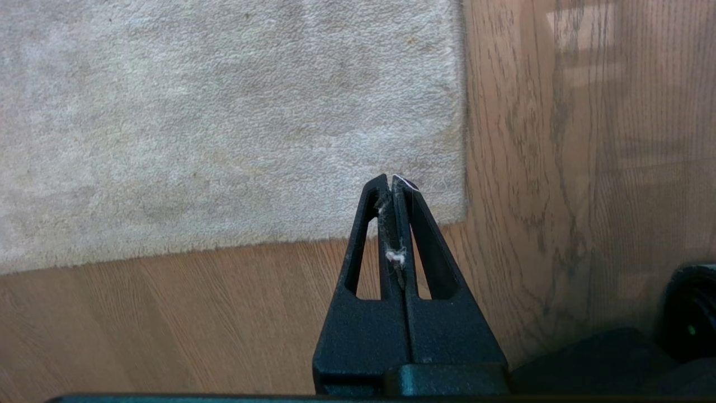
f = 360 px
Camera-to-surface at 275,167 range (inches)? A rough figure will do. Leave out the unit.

18

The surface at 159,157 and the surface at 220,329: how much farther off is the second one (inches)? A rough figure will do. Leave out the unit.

5

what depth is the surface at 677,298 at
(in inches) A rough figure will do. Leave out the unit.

17

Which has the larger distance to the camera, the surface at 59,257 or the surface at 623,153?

surface at 59,257

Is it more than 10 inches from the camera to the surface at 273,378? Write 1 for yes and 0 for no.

1

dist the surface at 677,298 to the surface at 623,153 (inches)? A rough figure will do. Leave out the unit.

8

